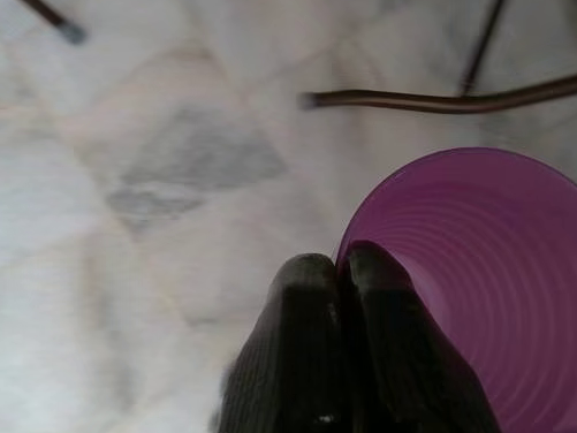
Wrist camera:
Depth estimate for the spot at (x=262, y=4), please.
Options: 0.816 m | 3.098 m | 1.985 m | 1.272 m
0.816 m
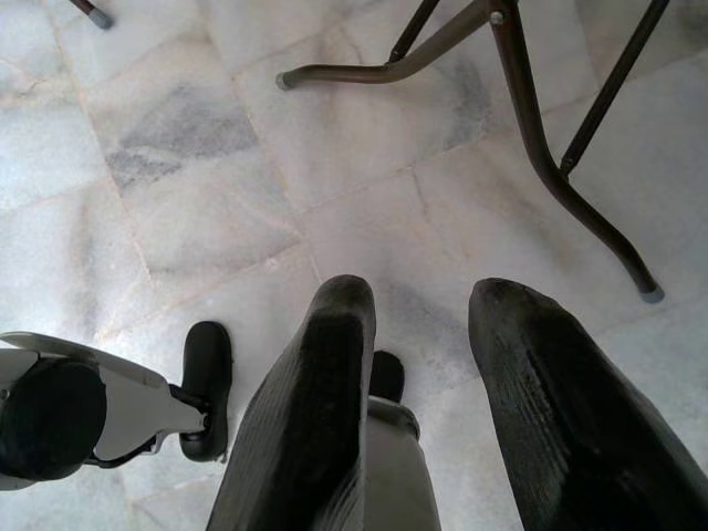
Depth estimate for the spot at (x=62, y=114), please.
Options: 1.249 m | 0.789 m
0.789 m
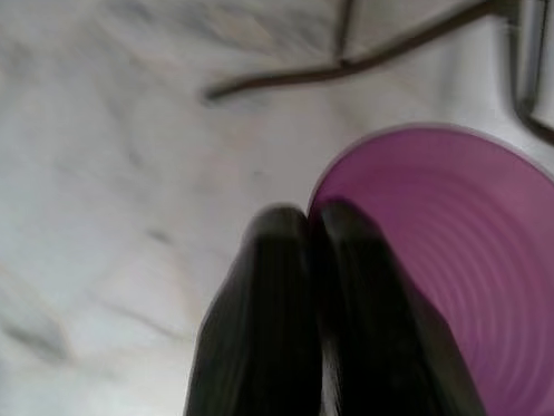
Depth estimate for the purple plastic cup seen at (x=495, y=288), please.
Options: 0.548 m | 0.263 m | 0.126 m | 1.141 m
0.126 m
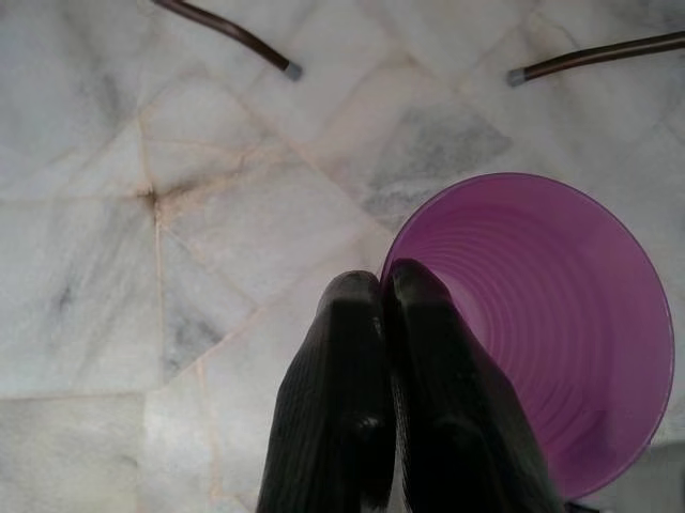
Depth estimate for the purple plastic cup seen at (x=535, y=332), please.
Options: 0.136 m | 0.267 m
0.136 m
